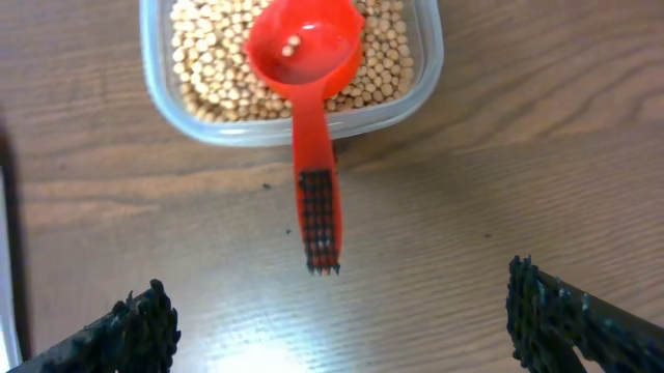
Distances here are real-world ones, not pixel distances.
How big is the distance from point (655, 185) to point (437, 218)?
0.170m

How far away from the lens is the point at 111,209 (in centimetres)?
23.9

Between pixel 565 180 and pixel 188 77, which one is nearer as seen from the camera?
pixel 188 77

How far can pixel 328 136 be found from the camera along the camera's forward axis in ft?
0.536

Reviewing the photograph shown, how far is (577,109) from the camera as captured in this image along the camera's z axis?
0.845 feet

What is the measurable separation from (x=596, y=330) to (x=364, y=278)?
0.181 m

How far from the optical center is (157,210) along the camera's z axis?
24.0 centimetres

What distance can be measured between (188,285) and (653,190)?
0.351 meters

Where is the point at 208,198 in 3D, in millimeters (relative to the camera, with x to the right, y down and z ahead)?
(-87, 10, 241)

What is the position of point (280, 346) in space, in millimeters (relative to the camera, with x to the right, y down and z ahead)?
(-33, 113, 233)

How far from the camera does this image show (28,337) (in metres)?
0.228

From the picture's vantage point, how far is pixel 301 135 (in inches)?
6.54

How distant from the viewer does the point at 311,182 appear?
161 millimetres

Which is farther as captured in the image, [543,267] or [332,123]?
[543,267]

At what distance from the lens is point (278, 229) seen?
0.791 feet

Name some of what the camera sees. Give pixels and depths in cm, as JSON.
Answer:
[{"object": "red scoop", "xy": [306, 52], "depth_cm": 20.9}, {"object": "tub", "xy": [427, 73], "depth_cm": 18.1}]

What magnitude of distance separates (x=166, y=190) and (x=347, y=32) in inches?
6.45

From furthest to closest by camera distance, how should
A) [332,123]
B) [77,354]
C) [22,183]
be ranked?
[22,183] > [332,123] > [77,354]
